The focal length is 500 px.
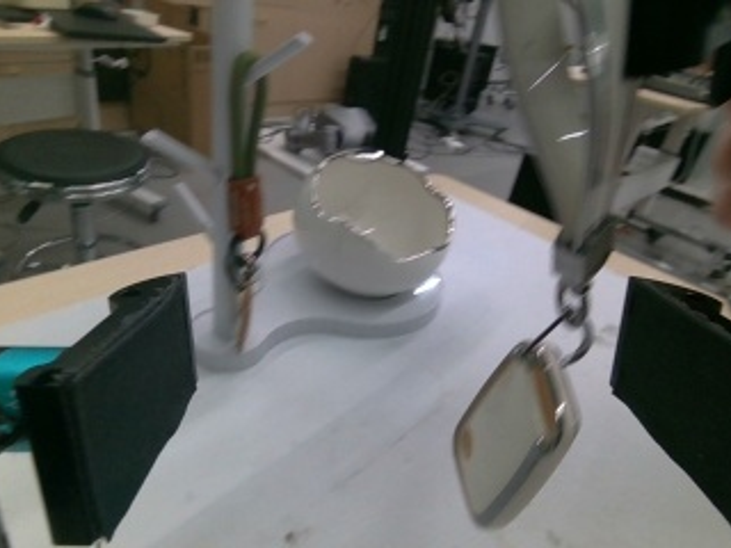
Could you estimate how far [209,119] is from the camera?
220.2cm

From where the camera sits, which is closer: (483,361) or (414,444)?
(414,444)

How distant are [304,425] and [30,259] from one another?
126.7 centimetres

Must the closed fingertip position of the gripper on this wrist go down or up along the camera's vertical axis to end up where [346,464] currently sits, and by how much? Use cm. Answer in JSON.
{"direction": "down", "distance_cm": 10.6}

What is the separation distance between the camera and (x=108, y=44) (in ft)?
4.20

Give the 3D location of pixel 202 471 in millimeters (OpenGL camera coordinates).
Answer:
(-91, -110, -273)

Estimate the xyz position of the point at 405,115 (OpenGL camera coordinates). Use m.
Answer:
(0.120, 0.479, -1.499)

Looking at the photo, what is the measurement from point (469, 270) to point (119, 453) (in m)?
0.48

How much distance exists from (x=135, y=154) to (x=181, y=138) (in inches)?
46.44

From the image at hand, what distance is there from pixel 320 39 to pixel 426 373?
3.19m

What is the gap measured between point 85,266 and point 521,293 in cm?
42.0

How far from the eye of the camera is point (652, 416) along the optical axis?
86 mm

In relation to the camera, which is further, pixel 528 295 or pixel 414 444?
pixel 528 295

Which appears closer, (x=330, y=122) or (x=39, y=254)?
(x=39, y=254)

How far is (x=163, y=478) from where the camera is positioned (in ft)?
0.87

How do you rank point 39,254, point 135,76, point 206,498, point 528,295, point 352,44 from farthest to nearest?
point 352,44, point 135,76, point 39,254, point 528,295, point 206,498

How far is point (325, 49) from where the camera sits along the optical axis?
3209 millimetres

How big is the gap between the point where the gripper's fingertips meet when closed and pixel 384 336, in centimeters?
29.4

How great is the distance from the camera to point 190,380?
97 millimetres

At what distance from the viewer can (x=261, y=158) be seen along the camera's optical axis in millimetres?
2490

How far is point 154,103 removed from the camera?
2.25 meters

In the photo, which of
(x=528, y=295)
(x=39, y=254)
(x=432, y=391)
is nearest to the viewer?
(x=432, y=391)

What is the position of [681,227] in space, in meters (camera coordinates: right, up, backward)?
(1.640, 0.242, -2.593)

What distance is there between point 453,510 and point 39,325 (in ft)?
1.00

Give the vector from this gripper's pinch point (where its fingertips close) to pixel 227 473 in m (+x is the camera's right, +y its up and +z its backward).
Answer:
(-0.084, -0.104, -0.161)

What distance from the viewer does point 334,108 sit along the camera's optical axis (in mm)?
2533

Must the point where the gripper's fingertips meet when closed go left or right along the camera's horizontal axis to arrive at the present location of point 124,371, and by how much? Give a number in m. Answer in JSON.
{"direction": "left", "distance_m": 0.042}
